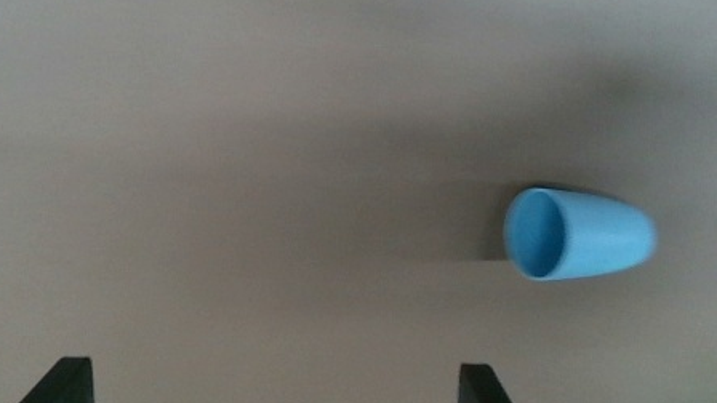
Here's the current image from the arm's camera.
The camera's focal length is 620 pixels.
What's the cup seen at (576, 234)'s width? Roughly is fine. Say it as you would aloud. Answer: Seven centimetres
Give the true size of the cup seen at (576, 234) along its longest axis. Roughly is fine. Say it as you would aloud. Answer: Fourteen centimetres
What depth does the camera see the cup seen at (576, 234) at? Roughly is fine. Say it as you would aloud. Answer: Forty-eight centimetres
